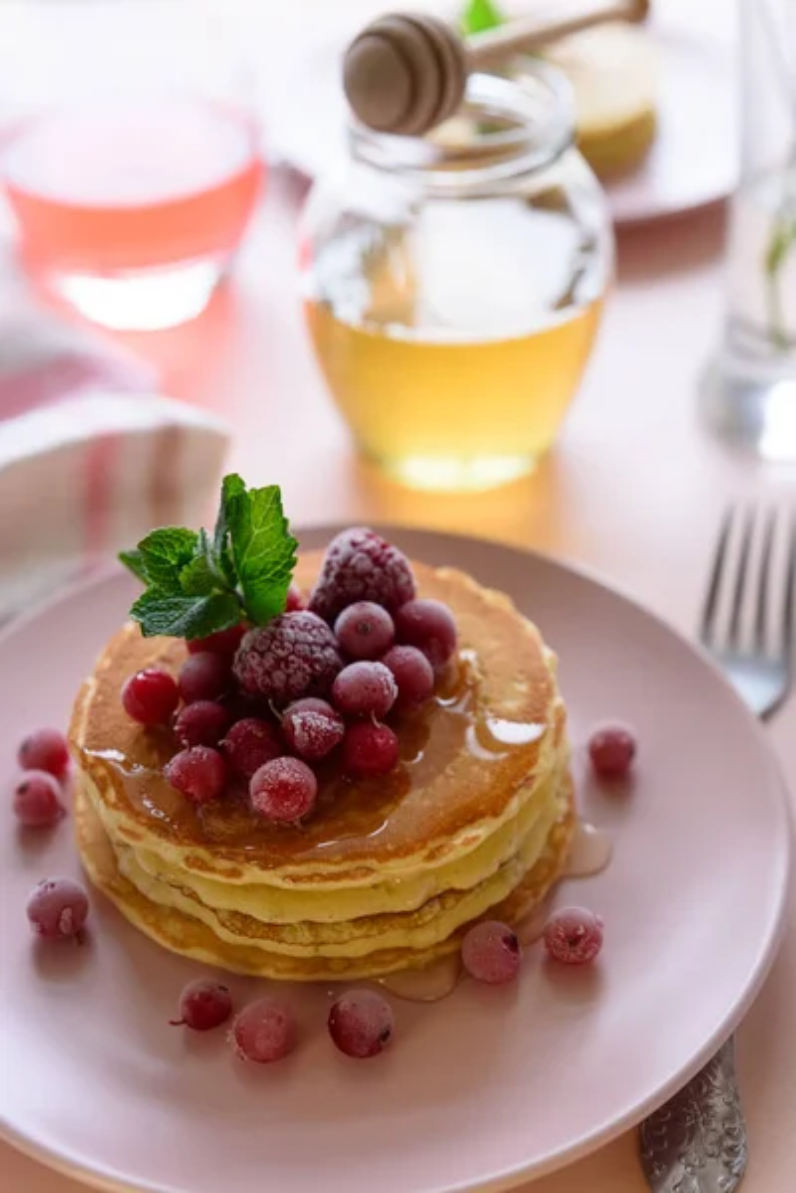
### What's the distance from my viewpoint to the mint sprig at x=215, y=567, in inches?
That's 20.9 inches.

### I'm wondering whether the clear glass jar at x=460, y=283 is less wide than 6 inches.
yes

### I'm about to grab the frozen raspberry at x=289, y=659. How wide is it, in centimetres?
It's about 2.2 centimetres across.

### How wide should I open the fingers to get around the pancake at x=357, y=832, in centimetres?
I'd say 10.5 centimetres.

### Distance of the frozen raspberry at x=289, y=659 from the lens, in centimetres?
About 52.6 centimetres.

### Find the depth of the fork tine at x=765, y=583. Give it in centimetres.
The camera is 63.8 centimetres from the fork tine at x=765, y=583.

